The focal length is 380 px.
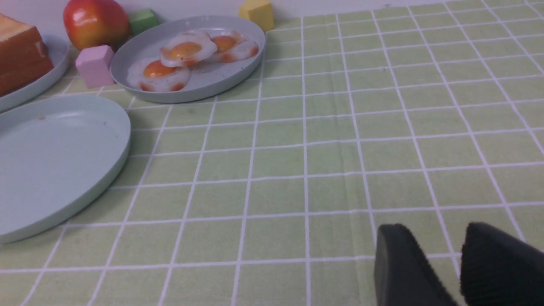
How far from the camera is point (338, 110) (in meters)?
0.389

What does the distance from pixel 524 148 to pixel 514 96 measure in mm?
76

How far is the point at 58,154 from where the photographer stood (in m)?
0.382

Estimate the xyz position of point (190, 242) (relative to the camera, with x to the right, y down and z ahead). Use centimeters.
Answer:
(-6.8, 6.2, 29.1)

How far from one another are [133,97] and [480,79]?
0.380 metres

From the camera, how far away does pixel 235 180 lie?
1.095 feet

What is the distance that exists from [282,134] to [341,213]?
0.111m

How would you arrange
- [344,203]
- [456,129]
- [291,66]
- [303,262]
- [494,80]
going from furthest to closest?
[291,66] → [494,80] → [456,129] → [344,203] → [303,262]

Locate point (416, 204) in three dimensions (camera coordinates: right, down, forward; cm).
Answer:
(10.3, 3.4, 29.4)

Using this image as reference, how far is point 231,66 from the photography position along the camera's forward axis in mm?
472

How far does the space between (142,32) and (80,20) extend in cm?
8.6

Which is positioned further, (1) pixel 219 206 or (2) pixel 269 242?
(1) pixel 219 206

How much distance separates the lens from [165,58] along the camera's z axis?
0.466 metres

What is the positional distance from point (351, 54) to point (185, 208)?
27.7 cm

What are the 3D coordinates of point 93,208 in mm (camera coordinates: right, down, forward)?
(-158, 41, 328)

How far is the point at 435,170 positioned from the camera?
316 millimetres

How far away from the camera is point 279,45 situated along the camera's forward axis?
50.5 cm

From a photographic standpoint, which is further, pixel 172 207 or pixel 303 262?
pixel 172 207

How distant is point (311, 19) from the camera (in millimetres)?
547

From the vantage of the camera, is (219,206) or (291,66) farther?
(291,66)

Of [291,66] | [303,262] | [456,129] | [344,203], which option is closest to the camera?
[303,262]

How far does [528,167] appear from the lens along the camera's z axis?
308 mm

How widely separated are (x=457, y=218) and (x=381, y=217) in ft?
0.176
